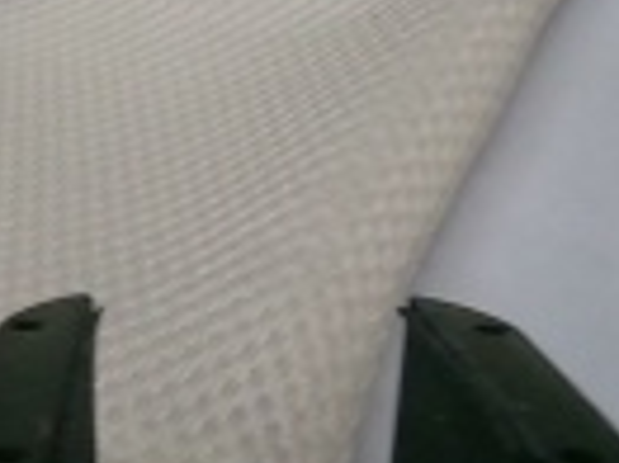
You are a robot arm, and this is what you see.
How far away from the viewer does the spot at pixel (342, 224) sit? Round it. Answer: about 18 cm
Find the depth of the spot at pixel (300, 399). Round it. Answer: about 15 cm
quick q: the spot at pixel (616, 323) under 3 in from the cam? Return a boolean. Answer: false
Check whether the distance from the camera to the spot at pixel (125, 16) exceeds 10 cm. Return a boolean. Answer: true
